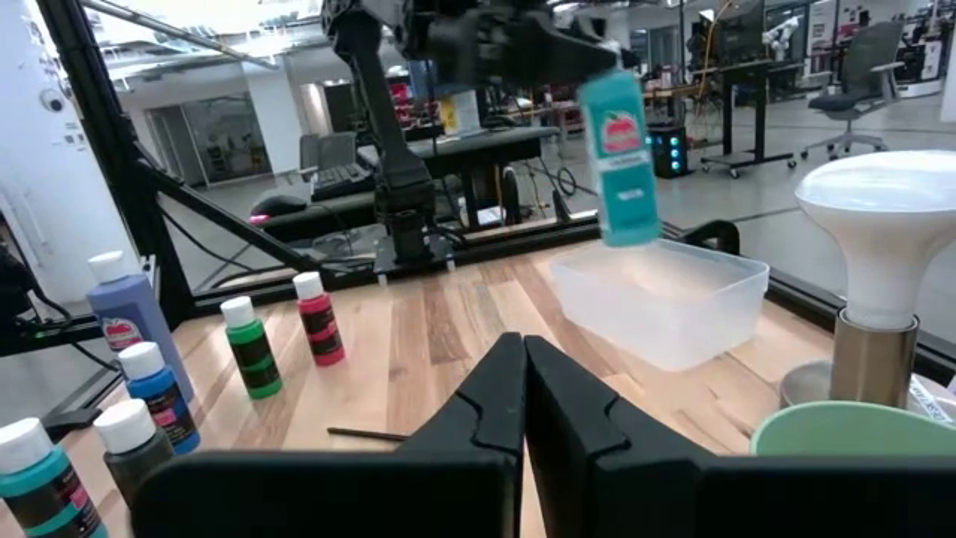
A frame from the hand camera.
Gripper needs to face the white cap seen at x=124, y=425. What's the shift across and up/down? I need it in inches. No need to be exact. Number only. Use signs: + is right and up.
[-9, -5]

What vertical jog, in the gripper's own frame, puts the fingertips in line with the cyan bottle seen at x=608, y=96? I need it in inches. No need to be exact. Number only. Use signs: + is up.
+2

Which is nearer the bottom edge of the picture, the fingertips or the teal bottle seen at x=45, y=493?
the teal bottle seen at x=45, y=493

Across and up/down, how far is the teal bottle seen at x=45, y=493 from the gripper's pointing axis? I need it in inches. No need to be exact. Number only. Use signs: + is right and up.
[-11, -7]

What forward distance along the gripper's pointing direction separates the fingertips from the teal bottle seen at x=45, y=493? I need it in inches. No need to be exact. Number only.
5

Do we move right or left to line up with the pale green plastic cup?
right

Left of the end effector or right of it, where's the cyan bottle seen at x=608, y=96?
right

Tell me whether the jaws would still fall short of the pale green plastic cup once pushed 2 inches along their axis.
yes

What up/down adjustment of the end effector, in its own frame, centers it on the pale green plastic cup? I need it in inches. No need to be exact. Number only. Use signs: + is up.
-3

